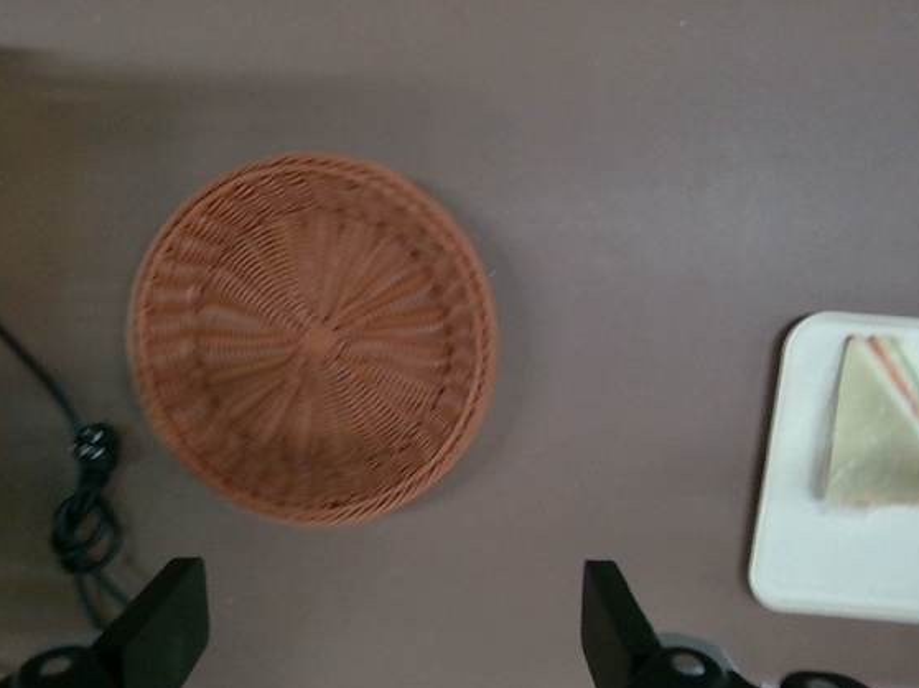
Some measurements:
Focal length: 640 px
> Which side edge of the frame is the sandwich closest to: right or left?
right
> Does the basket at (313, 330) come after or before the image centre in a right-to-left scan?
after
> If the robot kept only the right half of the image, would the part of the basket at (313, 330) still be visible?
no
